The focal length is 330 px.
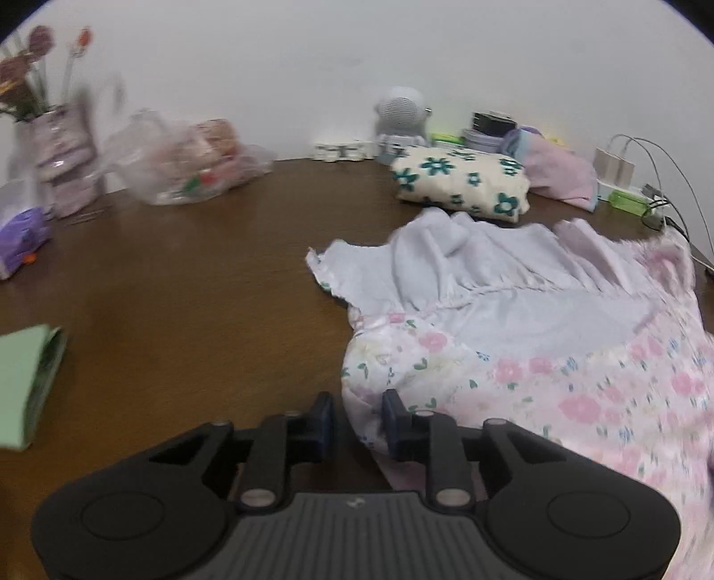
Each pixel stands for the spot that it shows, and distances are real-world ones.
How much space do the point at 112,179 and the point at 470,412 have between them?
0.743 m

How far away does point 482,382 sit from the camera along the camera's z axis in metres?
0.160

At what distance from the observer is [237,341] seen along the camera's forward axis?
209mm

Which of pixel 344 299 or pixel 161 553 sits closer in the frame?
pixel 161 553

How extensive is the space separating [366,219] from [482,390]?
23.3 cm

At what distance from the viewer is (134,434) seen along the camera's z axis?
15.4cm

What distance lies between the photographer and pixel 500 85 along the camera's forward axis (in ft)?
1.401

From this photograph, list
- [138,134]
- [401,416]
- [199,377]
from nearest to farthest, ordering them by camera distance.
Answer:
[401,416]
[199,377]
[138,134]

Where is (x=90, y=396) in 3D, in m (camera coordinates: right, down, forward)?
(-0.183, 0.051, 0.170)

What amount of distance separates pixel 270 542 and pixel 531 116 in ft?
2.209

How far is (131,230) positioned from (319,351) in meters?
0.344

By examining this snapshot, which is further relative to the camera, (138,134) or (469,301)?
(138,134)

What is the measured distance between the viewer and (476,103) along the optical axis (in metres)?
0.457

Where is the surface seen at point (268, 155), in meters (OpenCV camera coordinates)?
(-0.137, -0.261, 0.461)

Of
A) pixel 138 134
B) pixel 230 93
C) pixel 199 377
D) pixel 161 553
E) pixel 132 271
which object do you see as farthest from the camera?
pixel 230 93

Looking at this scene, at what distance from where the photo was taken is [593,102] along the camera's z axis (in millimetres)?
407

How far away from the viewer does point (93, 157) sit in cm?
46.2

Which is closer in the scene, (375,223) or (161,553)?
(161,553)

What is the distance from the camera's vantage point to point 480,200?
31.1 centimetres

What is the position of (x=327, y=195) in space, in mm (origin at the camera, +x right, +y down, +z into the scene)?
(-35, -156, 385)

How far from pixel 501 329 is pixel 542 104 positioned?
53.8 centimetres

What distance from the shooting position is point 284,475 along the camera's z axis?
2.70 inches

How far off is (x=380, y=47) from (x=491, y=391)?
0.543 m
